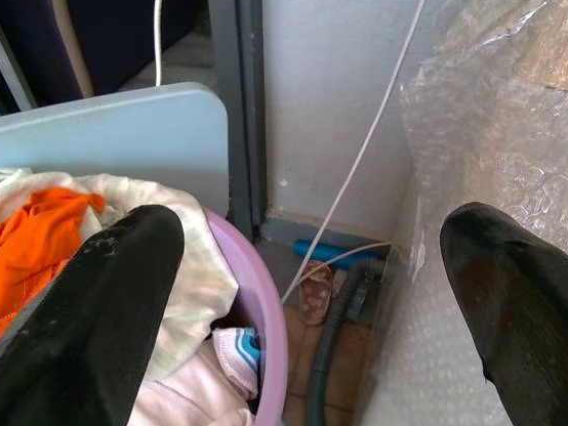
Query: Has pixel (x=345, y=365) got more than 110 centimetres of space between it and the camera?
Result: No.
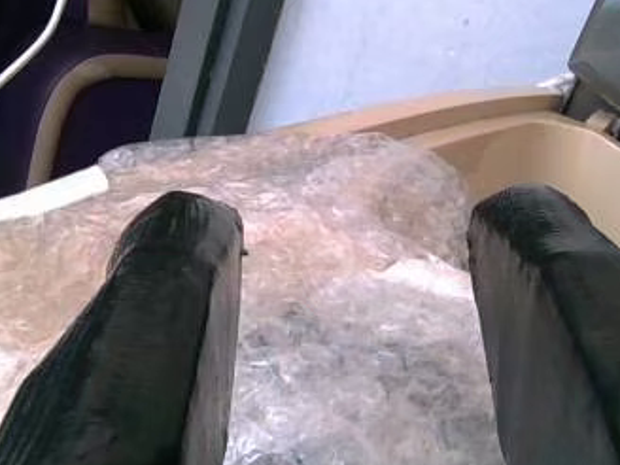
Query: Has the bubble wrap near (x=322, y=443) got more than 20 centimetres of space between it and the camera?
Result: No.
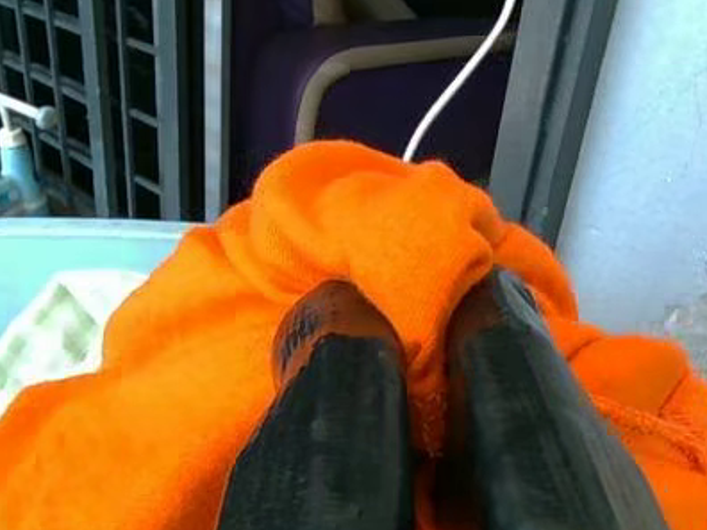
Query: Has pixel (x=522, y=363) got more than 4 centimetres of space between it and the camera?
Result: Yes.
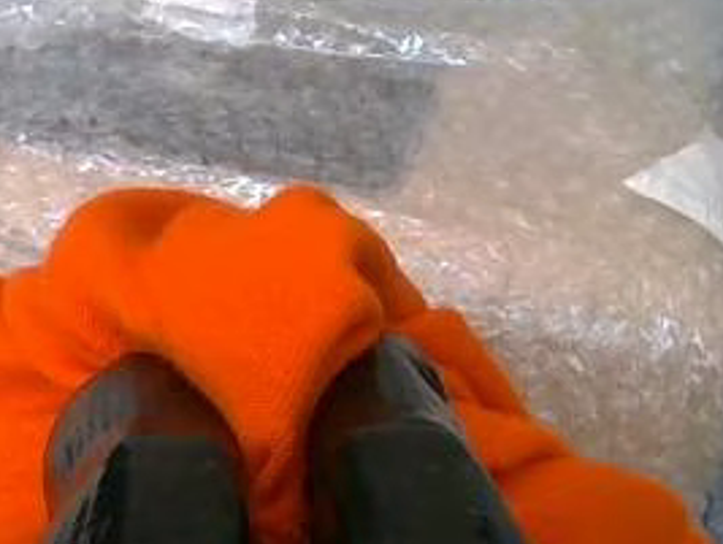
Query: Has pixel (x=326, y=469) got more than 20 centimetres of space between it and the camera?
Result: No.
